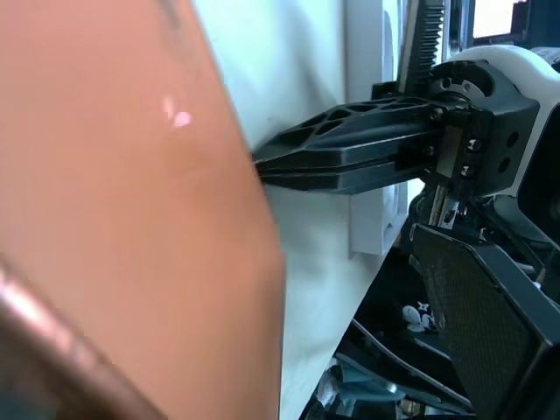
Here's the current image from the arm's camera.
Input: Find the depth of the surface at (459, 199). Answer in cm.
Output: 13.3
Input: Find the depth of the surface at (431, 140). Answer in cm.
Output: 13.0
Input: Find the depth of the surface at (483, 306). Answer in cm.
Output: 6.7
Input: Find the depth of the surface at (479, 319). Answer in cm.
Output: 6.8
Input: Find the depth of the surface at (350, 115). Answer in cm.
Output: 11.7
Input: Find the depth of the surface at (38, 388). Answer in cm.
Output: 6.0
